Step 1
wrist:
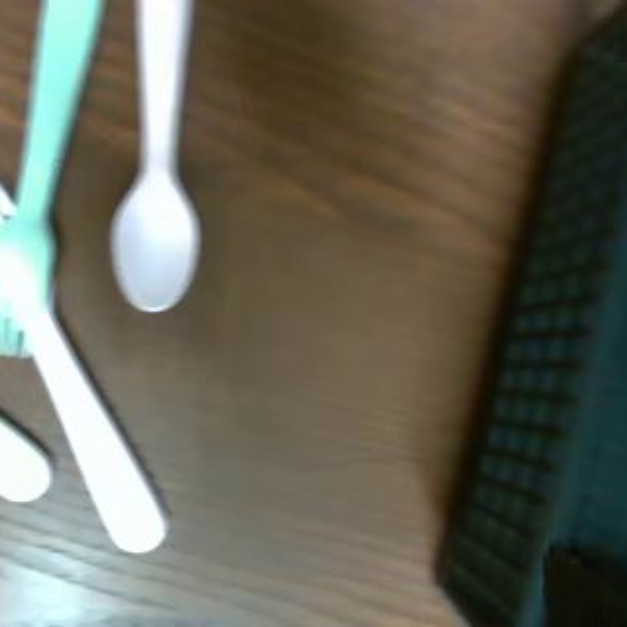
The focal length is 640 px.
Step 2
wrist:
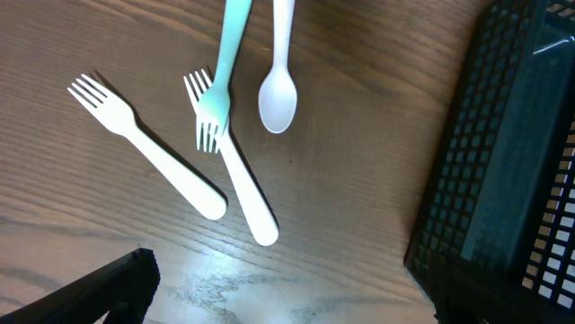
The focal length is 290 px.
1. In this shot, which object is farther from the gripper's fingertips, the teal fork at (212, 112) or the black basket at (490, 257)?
the black basket
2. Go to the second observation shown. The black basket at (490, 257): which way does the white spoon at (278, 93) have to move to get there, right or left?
right
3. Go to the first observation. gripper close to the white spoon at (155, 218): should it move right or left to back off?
right
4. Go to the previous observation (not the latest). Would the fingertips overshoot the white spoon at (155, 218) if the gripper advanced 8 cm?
no
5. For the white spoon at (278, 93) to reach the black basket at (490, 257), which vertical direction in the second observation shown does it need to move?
down
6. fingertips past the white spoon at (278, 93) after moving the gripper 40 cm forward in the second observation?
yes
